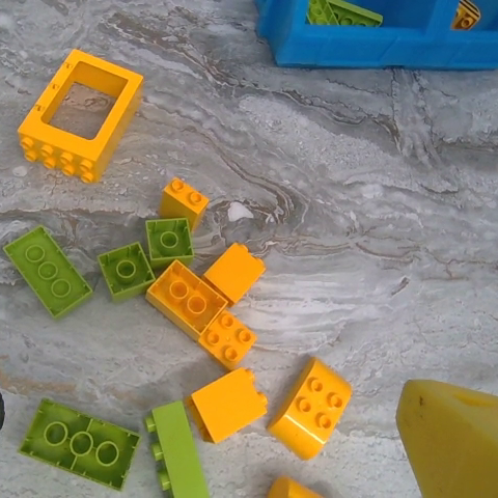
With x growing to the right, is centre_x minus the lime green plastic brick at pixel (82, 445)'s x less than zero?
no
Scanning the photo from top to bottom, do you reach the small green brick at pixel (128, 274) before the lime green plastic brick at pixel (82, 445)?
yes
